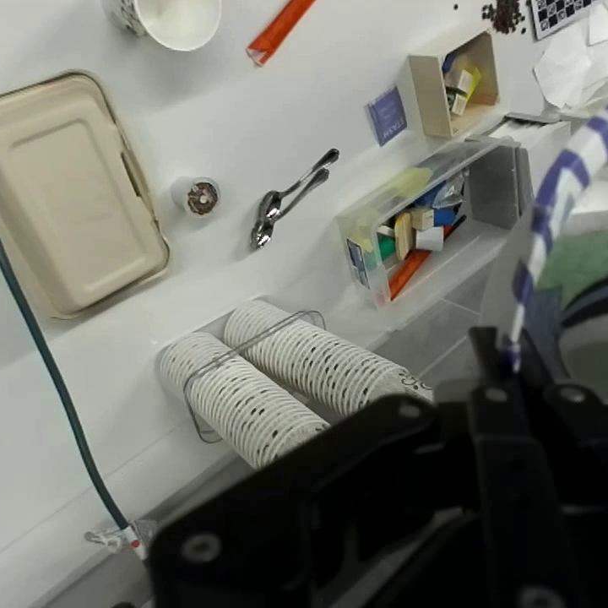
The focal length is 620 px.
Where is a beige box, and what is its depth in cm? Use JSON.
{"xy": [469, 40], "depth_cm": 100.0}
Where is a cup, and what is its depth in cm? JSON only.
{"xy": [188, 26], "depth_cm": 61.1}
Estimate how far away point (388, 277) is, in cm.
104.9
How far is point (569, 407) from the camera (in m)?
0.124
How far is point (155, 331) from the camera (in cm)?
80.4
